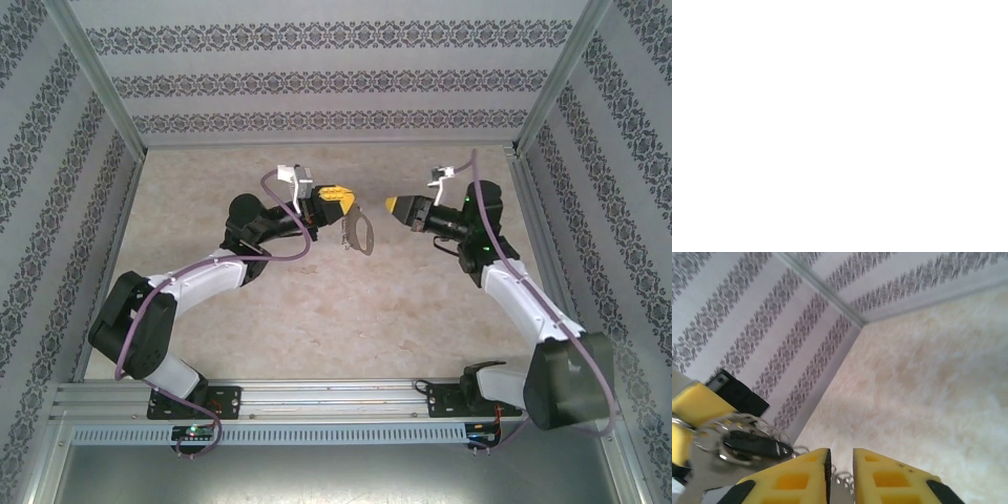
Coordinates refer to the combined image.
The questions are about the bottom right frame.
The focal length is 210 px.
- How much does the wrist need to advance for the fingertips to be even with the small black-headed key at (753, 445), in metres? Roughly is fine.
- 0.03 metres
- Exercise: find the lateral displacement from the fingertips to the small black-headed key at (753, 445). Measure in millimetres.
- 57 millimetres to the left
